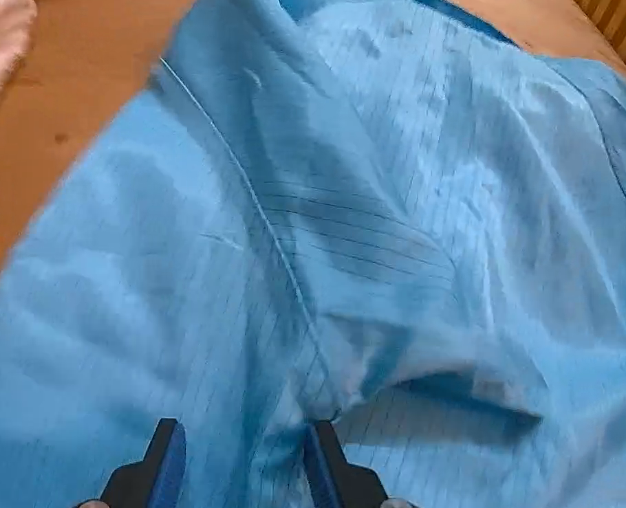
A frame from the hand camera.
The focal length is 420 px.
**Question:** Please tell me the depth of the surface at (299, 441) as seen from the camera. (Unit: millimeters)
**Answer:** 102 millimetres.

**Question:** How far away from the viewer does the surface at (408, 428) sit? (Unit: millimeters)
**Answer:** 112 millimetres.

**Question:** Tell me the distance from the viewpoint to the surface at (542, 421). (Unit: millimeters)
**Answer:** 115 millimetres.

**Question:** What's the depth to the surface at (445, 498)? (Unit: millimeters)
**Answer:** 103 millimetres.

**Question:** Distance from the surface at (445, 498) to the surface at (452, 468)? (Unit: millimeters)
**Answer:** 9 millimetres.

